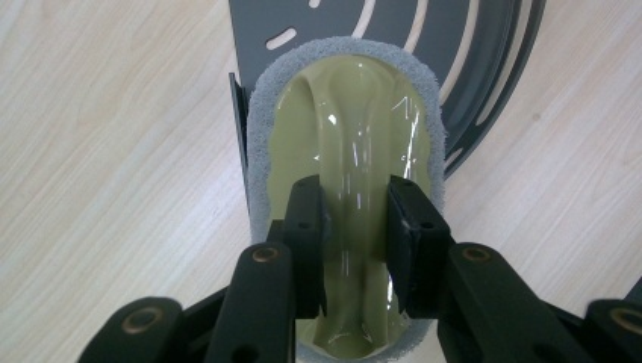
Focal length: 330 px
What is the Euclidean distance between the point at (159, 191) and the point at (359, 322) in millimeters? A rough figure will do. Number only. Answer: 203
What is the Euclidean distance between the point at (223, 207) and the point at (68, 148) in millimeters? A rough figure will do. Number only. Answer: 122
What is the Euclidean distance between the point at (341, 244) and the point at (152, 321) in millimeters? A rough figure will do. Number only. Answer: 52
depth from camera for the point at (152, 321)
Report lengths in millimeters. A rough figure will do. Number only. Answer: 56
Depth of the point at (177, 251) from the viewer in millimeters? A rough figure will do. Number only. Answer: 249
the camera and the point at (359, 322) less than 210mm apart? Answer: Yes.
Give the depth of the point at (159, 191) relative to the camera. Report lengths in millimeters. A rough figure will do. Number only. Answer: 246
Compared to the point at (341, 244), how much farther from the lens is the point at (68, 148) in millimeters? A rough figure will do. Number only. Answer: 147
